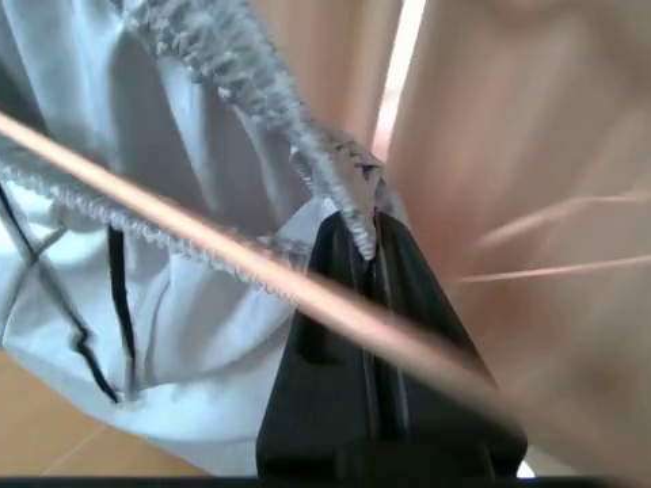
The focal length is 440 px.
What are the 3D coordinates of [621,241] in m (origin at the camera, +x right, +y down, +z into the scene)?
(0.397, -0.003, 0.586)

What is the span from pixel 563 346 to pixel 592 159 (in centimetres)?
38.1

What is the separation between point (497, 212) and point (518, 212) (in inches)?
1.33

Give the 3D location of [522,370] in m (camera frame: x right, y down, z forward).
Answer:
(0.397, 0.256, 0.886)

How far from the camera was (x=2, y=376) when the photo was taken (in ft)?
3.592

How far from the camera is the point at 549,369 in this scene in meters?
0.835

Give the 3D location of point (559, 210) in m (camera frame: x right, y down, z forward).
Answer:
(0.326, -0.046, 0.613)

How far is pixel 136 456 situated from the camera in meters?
1.003

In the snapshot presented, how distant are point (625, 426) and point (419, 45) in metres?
0.783

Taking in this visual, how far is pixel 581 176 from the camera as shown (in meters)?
0.564

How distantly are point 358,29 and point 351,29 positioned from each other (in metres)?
0.011

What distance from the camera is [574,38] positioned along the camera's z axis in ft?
1.562

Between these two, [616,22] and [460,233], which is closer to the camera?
[616,22]

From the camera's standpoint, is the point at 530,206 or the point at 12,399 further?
the point at 12,399

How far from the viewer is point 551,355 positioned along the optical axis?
810 mm

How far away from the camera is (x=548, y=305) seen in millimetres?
736

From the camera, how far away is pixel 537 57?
510 mm

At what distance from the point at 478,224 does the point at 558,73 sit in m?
0.270

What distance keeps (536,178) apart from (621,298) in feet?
0.749

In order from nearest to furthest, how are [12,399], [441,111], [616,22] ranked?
1. [616,22]
2. [441,111]
3. [12,399]

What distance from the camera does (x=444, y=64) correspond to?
22.91 inches

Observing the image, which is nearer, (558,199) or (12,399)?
(558,199)

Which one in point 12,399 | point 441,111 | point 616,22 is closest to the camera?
point 616,22
